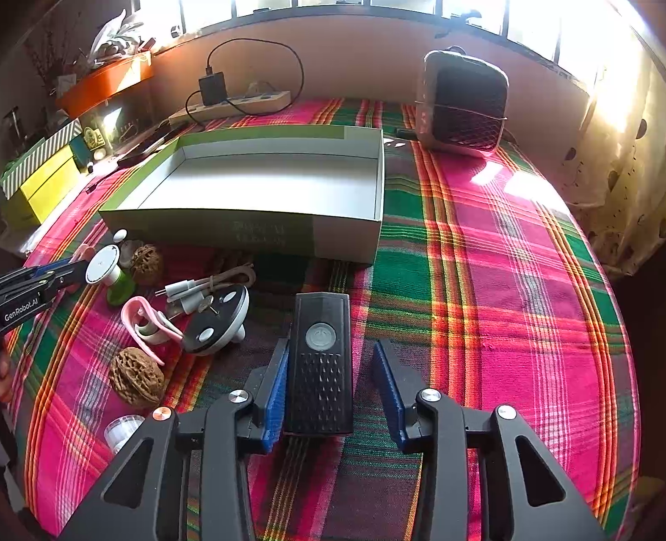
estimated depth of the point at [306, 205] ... 20 centimeters
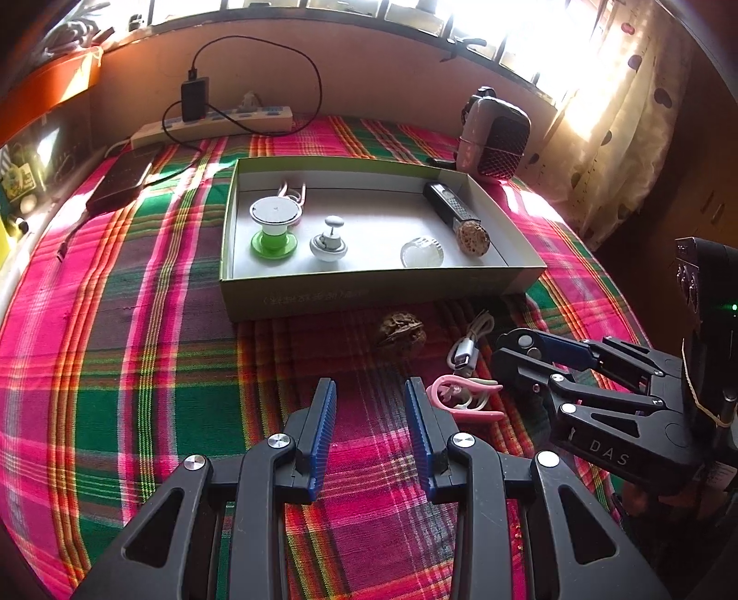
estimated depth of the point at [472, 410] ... 14 centimeters
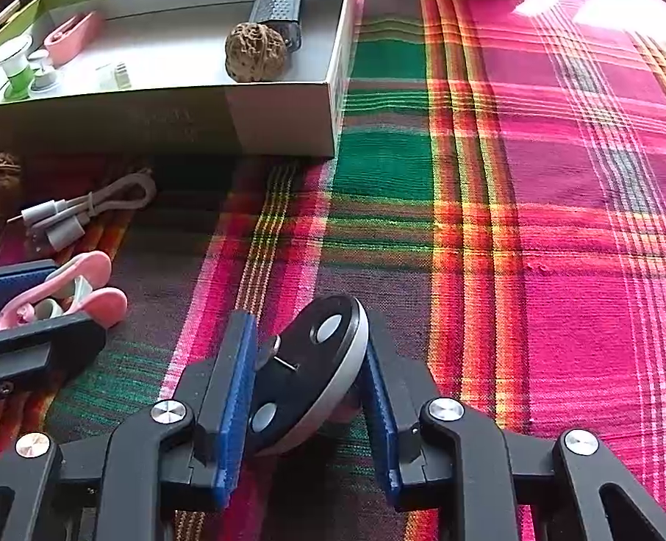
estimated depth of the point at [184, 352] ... 13 centimeters
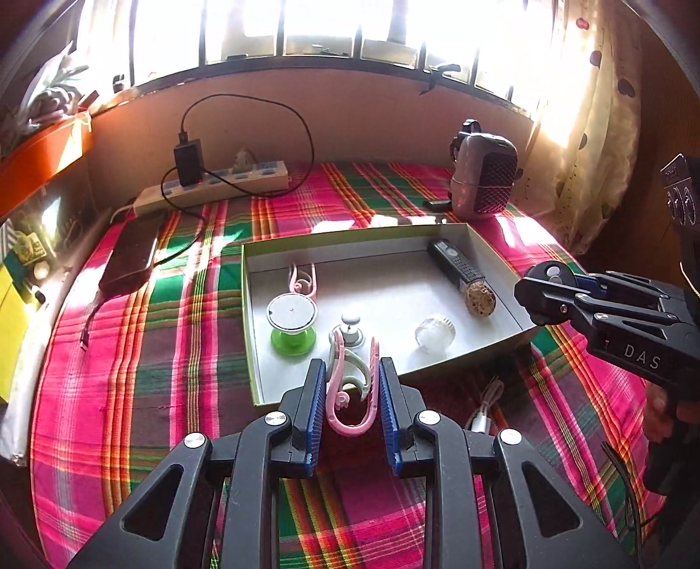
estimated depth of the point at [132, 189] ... 36 centimeters
